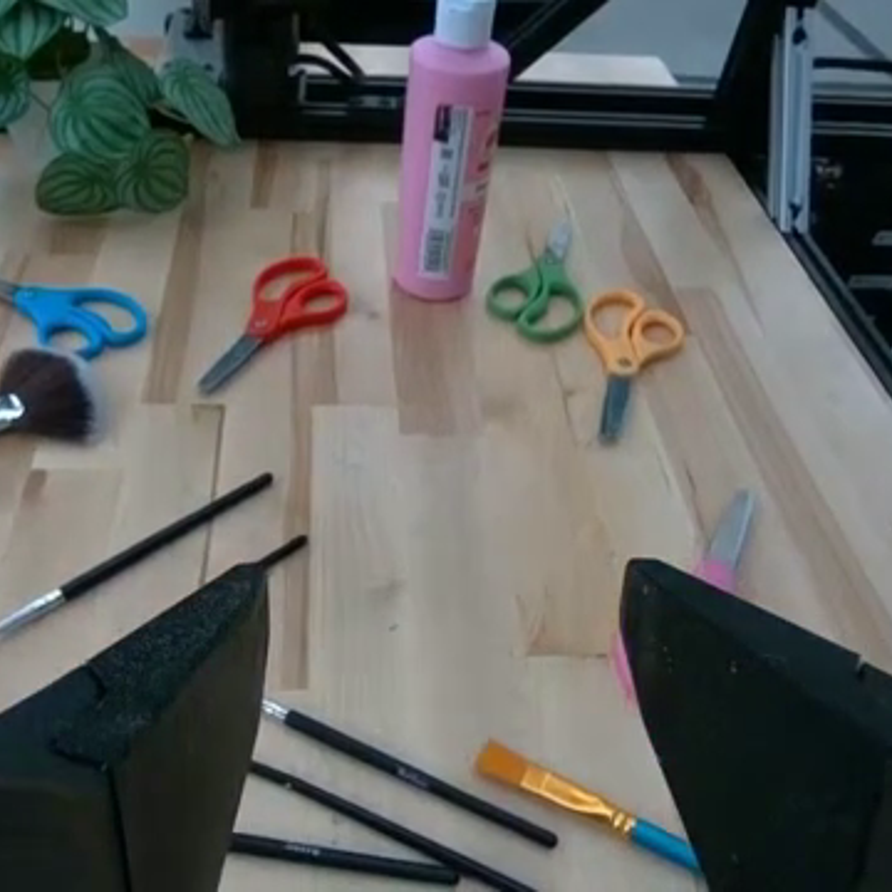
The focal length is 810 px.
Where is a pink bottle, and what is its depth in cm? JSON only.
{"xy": [459, 63], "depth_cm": 38.2}
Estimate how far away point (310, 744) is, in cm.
29.5
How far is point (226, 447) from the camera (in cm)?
39.3
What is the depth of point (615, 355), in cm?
44.4
